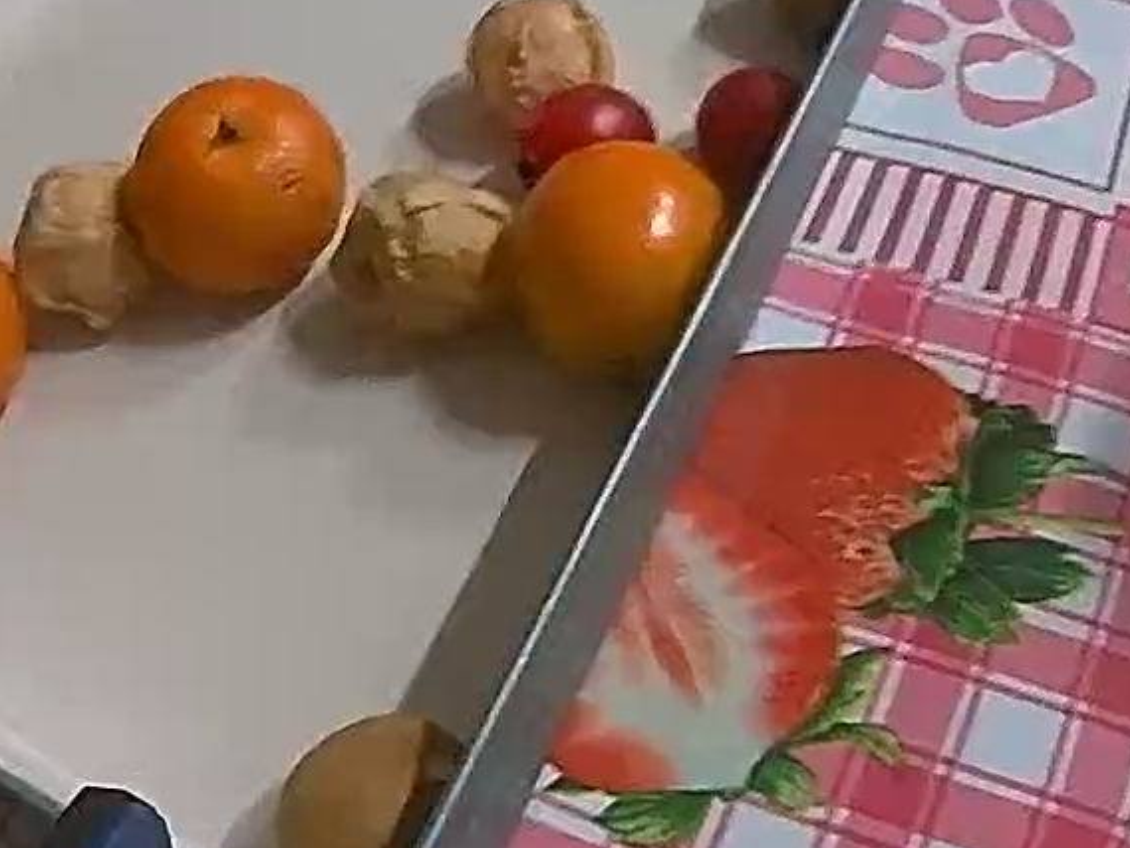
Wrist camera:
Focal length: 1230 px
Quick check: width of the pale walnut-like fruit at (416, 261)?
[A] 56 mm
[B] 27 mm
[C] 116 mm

B

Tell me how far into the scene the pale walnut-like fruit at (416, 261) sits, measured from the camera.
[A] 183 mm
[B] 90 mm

A

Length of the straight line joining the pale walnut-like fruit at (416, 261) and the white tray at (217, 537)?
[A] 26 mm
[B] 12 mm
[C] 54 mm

C

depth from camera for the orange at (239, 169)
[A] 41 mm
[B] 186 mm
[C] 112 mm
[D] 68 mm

B

